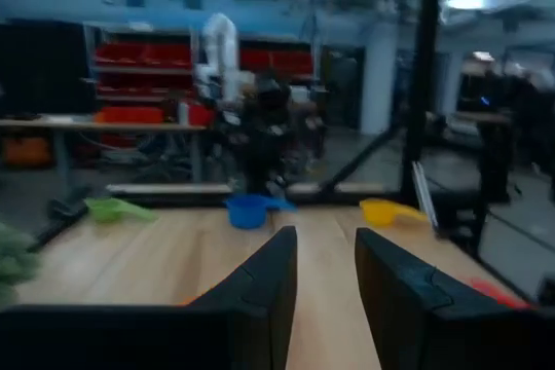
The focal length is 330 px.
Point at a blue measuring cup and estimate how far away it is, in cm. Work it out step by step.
Location: (249, 207)
Edge pixels: (261, 195), (261, 225)
Size in pixels = 225 - 195 = 30 px
True size ~ 6.3 cm
Depth = focal length * true size / size in pixels = 330 * 6.3 / 30 = 69.3 cm
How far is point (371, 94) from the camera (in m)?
4.824
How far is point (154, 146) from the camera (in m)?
3.594
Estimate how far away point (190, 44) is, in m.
4.107
